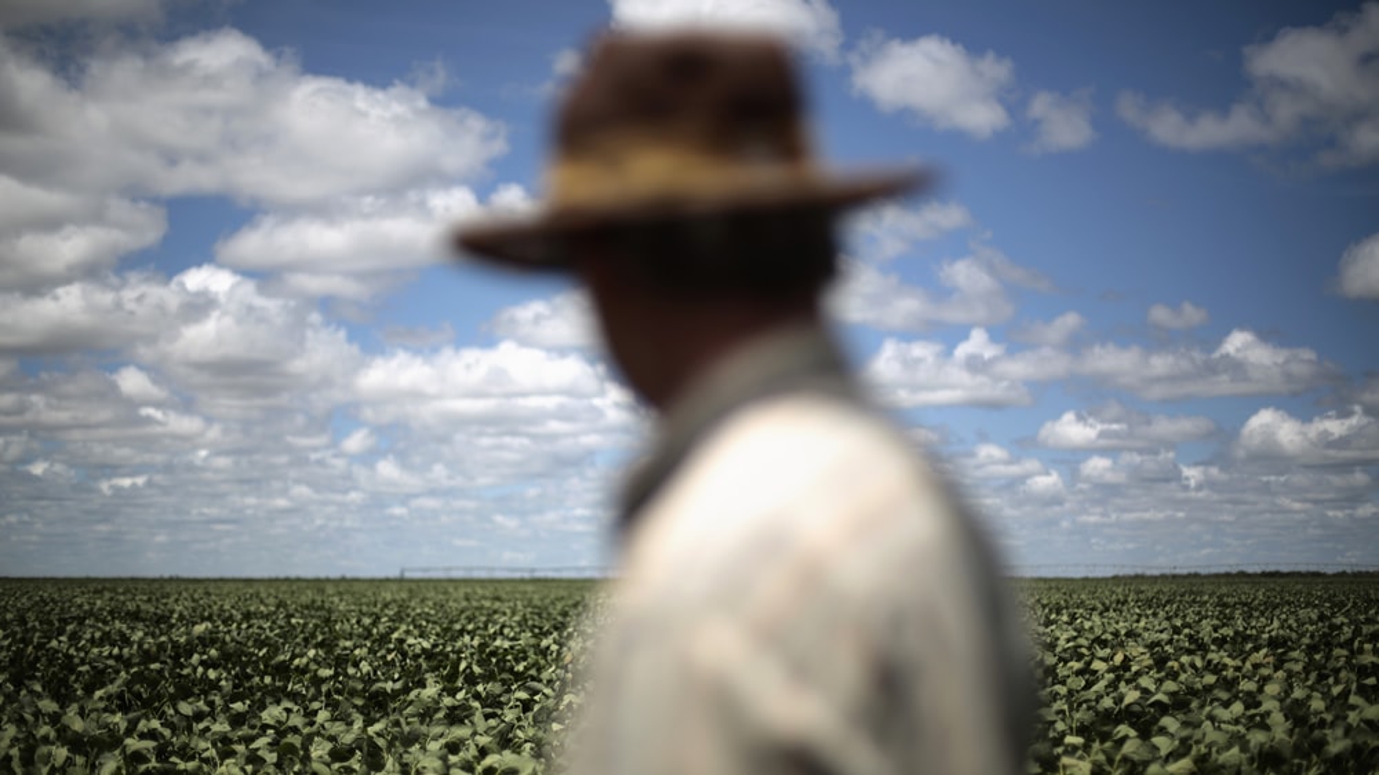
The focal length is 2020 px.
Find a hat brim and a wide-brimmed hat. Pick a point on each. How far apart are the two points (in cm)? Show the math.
Hat brim: at (566, 224), depth ~ 146.1 cm
Wide-brimmed hat: at (675, 148), depth ~ 144.5 cm
Offset across the image ~ 9.5 cm
Depth offset = 146.1 - 144.5 = 1.6 cm
Total distance = sqrt(offset across the image**2 + depth offset**2) = sqrt(9.5**2 + 1.6**2) = 9.6 cm
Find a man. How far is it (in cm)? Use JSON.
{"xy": [757, 451], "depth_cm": 137.1}
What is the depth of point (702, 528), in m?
1.343
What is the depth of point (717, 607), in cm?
132.3
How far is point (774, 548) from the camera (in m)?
1.326
